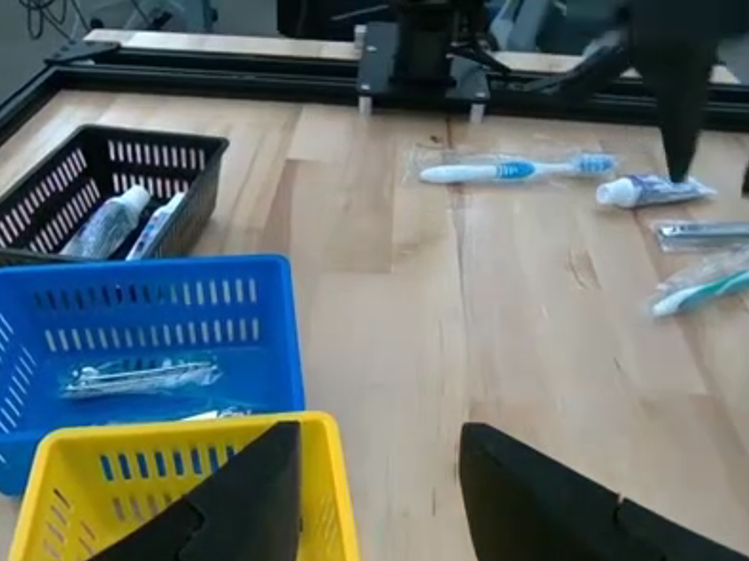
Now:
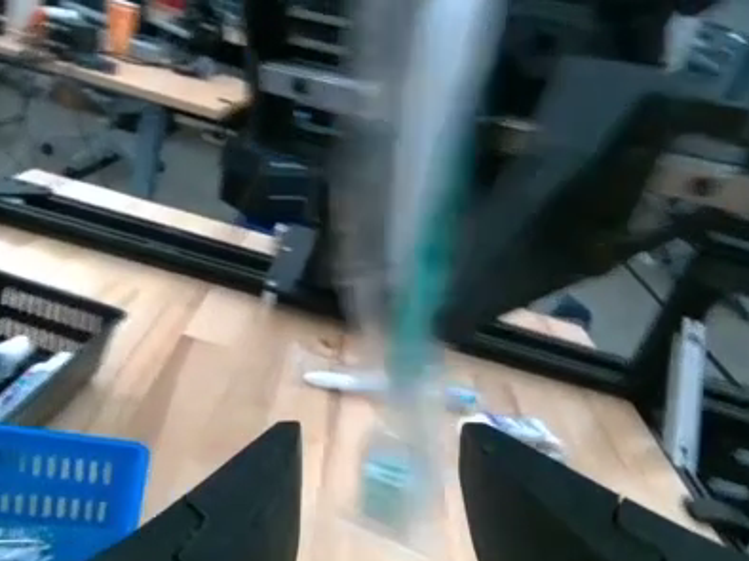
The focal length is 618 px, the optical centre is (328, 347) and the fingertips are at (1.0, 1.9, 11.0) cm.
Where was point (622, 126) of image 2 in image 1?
out of view
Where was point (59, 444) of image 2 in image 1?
[203, 269]
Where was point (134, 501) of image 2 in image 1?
[285, 314]
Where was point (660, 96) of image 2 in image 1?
out of view
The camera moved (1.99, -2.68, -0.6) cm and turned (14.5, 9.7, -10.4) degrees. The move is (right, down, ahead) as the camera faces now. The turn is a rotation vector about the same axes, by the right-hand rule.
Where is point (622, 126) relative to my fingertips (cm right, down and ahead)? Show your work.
Match in image 1: out of view, so can't triangulate
Depth: about 14.9 cm
Right of the camera = (x - centre x) * depth / focal length = (622 - 328) * 14.9 / 618 = 7.1 cm
Down from the camera = (y - centre y) * depth / focal length = (126 - 347) * 14.9 / 618 = -5.3 cm
From the fingertips = (right, down, depth) - fingertips = (7.1, -5.3, 14.9) - (1.0, 1.9, 11.0) = (6.1, -7.2, 3.9) cm
Between the fingers? no
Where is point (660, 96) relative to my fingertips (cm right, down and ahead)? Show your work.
Match in image 1: out of view, so can't triangulate
Depth: about 14.7 cm
Right of the camera: about 8.0 cm
Down from the camera: about -6.1 cm
From the fingertips = (right, down, depth) - fingertips = (8.0, -6.1, 14.7) - (1.0, 1.9, 11.0) = (7.0, -8.0, 3.7) cm
Between the fingers? no
